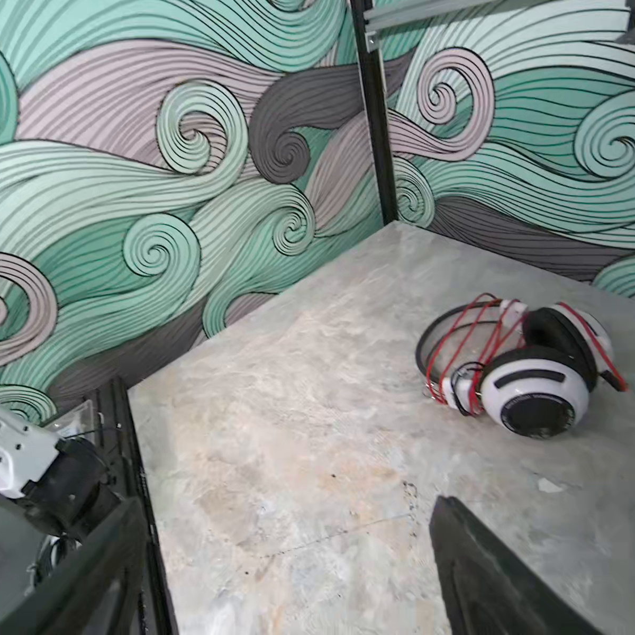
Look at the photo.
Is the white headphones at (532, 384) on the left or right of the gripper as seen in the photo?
right
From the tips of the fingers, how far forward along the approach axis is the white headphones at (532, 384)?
23.4 cm
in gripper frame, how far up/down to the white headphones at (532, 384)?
down: 14.1 cm
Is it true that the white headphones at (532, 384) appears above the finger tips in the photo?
yes
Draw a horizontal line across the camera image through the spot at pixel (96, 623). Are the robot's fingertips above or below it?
above
